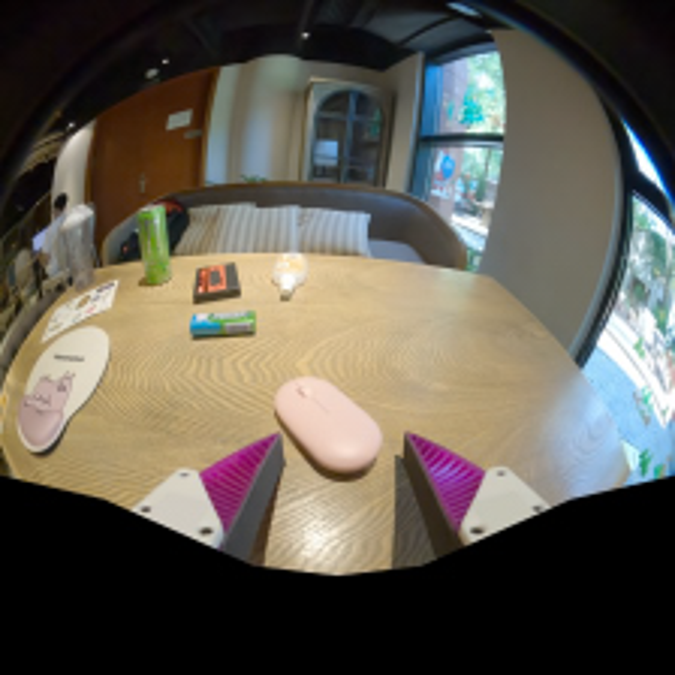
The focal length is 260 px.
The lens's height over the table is 20 centimetres.
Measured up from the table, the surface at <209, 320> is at 2 centimetres.
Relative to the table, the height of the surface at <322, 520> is 0 centimetres.
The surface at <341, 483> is 0 centimetres above the table.
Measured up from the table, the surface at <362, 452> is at 2 centimetres.
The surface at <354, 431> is 2 centimetres above the table.
